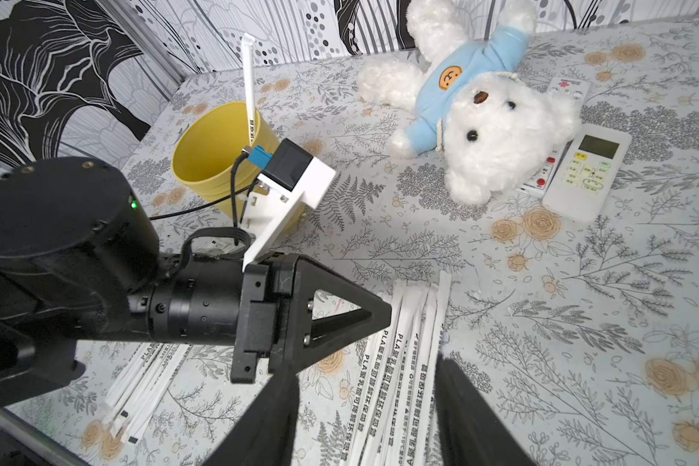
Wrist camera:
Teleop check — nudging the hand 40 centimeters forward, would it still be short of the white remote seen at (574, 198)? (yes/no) no
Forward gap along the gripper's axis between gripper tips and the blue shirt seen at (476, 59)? That'd be 0.317 meters.
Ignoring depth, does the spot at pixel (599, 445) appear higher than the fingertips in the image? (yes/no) No.
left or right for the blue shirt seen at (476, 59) right
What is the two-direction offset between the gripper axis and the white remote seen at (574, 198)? Go 0.233 meters to the right and 0.041 meters down.
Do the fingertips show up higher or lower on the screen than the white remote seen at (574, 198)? In the picture, the fingertips appear lower than the white remote seen at (574, 198).
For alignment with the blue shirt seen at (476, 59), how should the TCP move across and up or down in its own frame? To line the gripper up with the blue shirt seen at (476, 59) in its own frame, it should move 0.127 meters to the right and 0.092 meters up.
